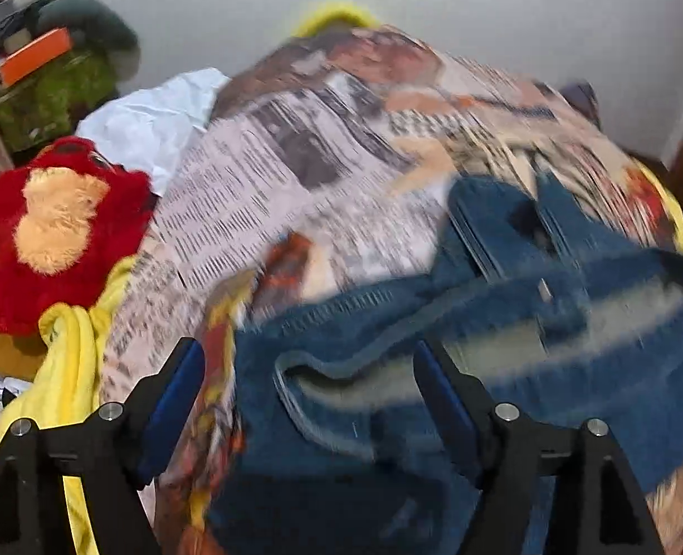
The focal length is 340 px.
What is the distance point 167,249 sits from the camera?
0.326m

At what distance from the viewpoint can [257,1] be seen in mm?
972

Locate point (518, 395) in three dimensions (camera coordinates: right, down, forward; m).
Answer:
(0.130, 0.087, 0.215)

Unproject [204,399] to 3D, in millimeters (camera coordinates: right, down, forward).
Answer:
(-106, 98, 243)

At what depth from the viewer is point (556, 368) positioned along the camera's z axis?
0.695ft

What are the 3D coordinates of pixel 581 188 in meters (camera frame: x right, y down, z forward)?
(0.282, -0.096, 0.318)

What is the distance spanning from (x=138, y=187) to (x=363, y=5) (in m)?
1.162

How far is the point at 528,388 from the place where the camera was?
8.65 inches

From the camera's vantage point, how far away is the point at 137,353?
25.1 centimetres

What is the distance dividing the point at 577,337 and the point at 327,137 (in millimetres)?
381

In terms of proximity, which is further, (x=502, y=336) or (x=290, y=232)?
(x=290, y=232)

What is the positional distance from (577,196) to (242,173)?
400 millimetres

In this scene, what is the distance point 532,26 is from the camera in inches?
38.80

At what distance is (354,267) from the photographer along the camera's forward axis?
0.307 m

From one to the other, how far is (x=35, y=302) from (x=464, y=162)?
518 millimetres

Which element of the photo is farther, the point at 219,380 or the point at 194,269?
the point at 194,269

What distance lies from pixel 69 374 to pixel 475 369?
0.328m

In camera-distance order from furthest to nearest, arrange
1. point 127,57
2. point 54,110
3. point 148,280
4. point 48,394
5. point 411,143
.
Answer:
point 127,57, point 54,110, point 411,143, point 148,280, point 48,394

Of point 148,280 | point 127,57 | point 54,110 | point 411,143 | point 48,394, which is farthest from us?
point 127,57

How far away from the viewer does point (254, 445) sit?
221 millimetres

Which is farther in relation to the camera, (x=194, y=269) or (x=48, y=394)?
(x=194, y=269)

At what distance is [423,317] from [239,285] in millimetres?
151

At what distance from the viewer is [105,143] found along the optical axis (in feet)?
1.679
